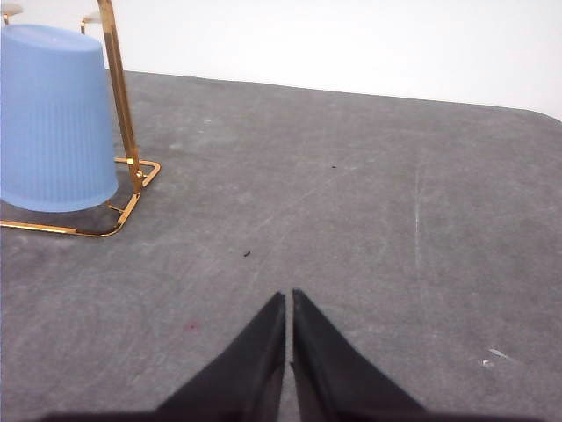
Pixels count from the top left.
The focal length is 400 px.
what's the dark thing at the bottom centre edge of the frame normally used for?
Gripping and picking up objects
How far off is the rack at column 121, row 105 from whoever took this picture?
12.5 inches.
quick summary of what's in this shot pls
A mostly bare, marked grey tabletop with a light blue tub-like object and a copper-coloured wire stand at the left, a pale background behind, and dark gripper fingers at the bottom.
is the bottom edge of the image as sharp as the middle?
No, the bottom edge is dark and blurry while the middle is fairly clear.
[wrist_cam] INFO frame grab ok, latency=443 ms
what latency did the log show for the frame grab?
The log showed a latency of 443 ms.
